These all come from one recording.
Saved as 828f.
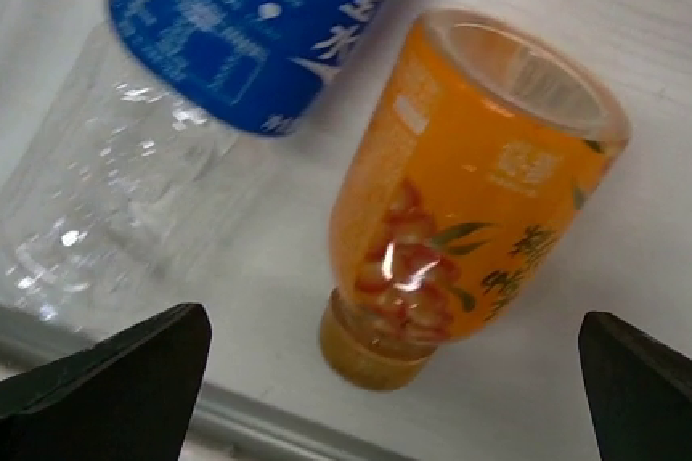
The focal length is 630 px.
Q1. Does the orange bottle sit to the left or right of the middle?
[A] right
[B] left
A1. A

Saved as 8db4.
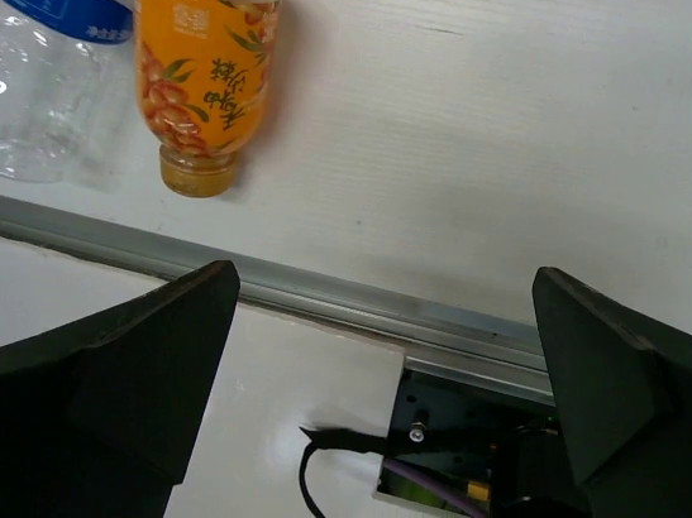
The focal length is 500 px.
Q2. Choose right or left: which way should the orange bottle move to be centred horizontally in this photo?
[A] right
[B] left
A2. A

